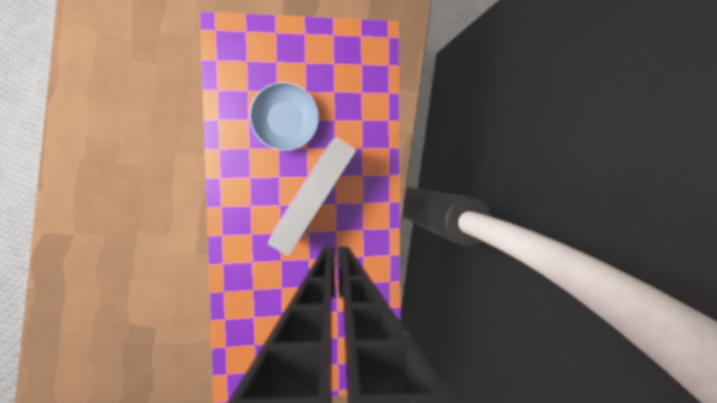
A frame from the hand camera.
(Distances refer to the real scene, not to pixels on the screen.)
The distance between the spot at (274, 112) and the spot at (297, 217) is 19.8 cm.
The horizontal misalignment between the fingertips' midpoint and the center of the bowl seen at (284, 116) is 12.9 cm.
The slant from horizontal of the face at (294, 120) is 0 deg.
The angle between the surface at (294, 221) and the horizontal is 0 deg.
